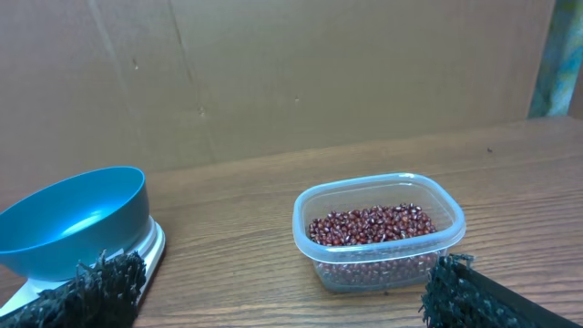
- Tell me which way, left or right, the TCP should go for the white scale at (148,247). Format: JSON
- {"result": "left"}
- 20 in forward along the gripper axis — would that still leave it short of the white scale at (148,247)? Format: JSON
- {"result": false}
- How far is it from the fingertips to the blue bowl at (79,218)? (Unit: inches) Format: JSON
- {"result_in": 17.0}
